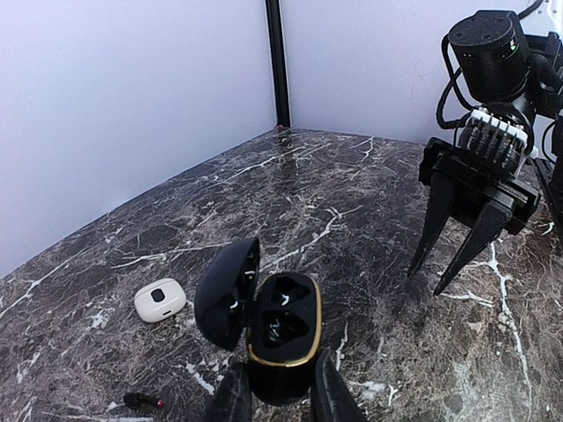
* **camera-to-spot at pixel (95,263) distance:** 36.7 cm
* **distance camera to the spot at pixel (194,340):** 25.4 cm
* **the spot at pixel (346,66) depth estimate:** 75.0 cm
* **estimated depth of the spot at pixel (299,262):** 33.8 cm
